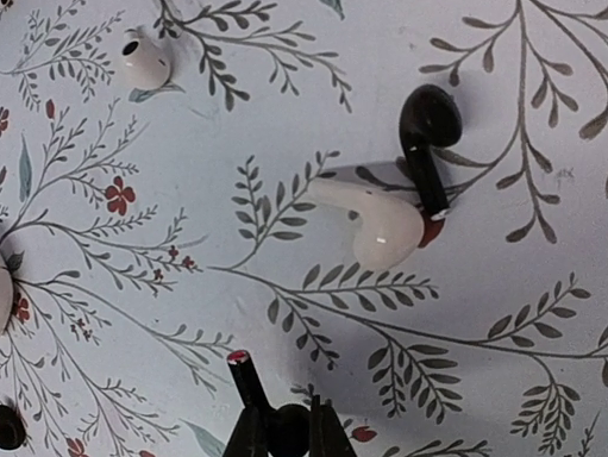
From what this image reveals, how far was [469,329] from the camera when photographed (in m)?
0.095

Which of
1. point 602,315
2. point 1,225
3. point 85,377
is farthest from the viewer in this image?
point 1,225

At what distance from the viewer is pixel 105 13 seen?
13.6 cm

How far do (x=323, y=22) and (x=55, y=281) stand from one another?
0.467ft

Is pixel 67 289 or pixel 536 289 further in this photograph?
pixel 67 289

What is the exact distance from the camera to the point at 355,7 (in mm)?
103

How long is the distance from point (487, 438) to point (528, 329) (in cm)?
3.2

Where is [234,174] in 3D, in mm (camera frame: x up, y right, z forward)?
(16, -20, 116)

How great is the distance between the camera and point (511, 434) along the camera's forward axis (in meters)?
0.091

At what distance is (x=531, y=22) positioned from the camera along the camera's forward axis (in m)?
0.087

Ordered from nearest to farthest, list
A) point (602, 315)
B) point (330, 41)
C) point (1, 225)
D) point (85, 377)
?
point (602, 315)
point (330, 41)
point (85, 377)
point (1, 225)

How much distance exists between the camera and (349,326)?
0.106m

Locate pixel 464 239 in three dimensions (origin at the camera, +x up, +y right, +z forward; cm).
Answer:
(-0.3, 4.0, 9.5)

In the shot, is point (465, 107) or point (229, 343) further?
point (229, 343)

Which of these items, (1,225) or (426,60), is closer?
(426,60)

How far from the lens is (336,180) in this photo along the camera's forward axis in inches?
4.19

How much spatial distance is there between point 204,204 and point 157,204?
0.019 meters

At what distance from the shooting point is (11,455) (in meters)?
0.173

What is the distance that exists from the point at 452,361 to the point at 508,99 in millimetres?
68

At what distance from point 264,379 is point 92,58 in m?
0.137

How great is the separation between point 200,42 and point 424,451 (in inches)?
5.58

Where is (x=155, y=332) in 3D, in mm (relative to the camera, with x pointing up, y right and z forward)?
(-35, -50, 128)

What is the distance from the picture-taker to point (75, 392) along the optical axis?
145 mm
